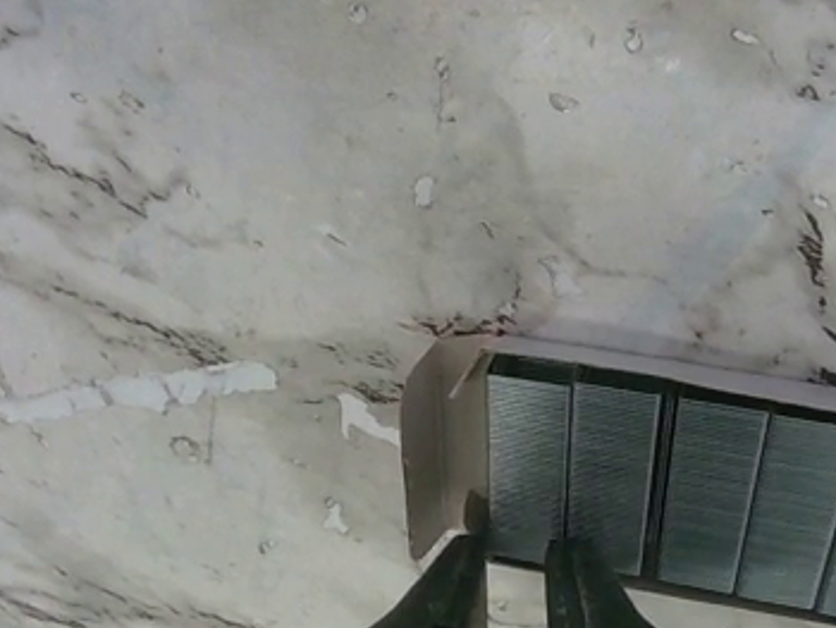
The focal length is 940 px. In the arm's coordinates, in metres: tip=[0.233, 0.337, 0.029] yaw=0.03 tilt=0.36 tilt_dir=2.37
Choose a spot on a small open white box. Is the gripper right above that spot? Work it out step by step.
Small open white box: at (433, 435)
Spot straight below the gripper: (524, 536)
Offset right in the picture ≈ -0.016 m
Offset up in the picture ≈ 0.015 m
Picture right, in the arm's axes = (cos(yaw), sin(yaw)) = (cos(0.03), sin(0.03)) = (1.000, 0.030)
Picture up, in the arm's axes = (-sin(yaw), cos(yaw)) = (-0.030, 1.000)
Move = offset right × picture right + offset up × picture up = -0.016 × (1.000, 0.030) + 0.015 × (-0.030, 1.000) = (-0.016, 0.015) m
Goal = tip + move = (0.233, 0.337) + (-0.016, 0.015) = (0.217, 0.352) m
Length of the move = √((-0.016)² + 0.015²) = 0.022 m
Lined up (within 0.02 m)? 0.022 ≥ 0.02, so no
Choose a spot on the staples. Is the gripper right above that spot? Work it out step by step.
Staples: at (712, 490)
Spot straight below the gripper: (524, 536)
Offset right in the picture ≈ 0.028 m
Offset up in the picture ≈ 0.015 m
Picture right, in the arm's axes = (cos(yaw), sin(yaw)) = (cos(0.03), sin(0.03)) = (1.000, 0.030)
Picture up, in the arm's axes = (-sin(yaw), cos(yaw)) = (-0.030, 1.000)
Move = offset right × picture right + offset up × picture up = 0.028 × (1.000, 0.030) + 0.015 × (-0.030, 1.000) = (0.028, 0.016) m
Goal = tip + move = (0.233, 0.337) + (0.028, 0.016) = (0.261, 0.353) m
Length of the move = √(0.028² + 0.016²) = 0.032 m
Lined up (within 0.02 m)? 0.032 ≥ 0.02, so no
